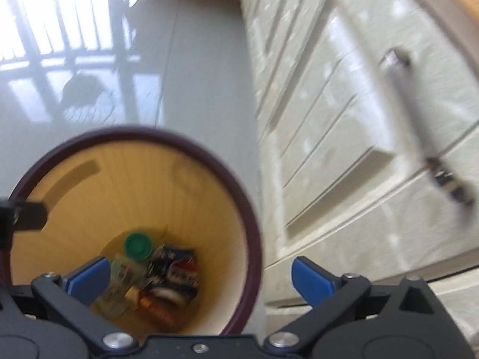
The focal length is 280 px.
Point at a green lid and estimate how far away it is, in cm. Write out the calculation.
Position in the image: (138, 247)
Edges: (124, 239), (151, 253)
Apparent span = √((151 − 124)² + (253 − 239)²) = 30 px
Physical span ≈ 5.2 cm
Depth = focal length × physical span / apparent span = 280 × 5.2 / 30 = 48.5 cm
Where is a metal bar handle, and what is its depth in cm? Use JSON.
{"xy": [425, 131], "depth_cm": 12.2}
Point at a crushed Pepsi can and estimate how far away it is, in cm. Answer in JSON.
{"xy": [176, 267], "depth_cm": 43.7}
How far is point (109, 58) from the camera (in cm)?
68.6
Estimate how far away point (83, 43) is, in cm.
71.0
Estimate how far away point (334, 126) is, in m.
0.24
